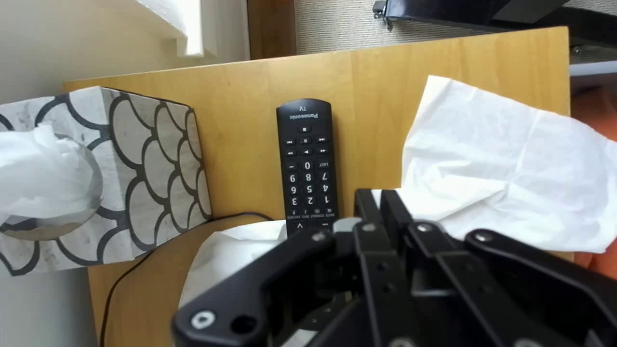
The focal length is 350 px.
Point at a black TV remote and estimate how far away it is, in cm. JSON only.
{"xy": [305, 114], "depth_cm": 31.5}
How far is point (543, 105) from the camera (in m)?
0.316
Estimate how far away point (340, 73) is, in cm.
33.2
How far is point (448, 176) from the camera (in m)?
0.321
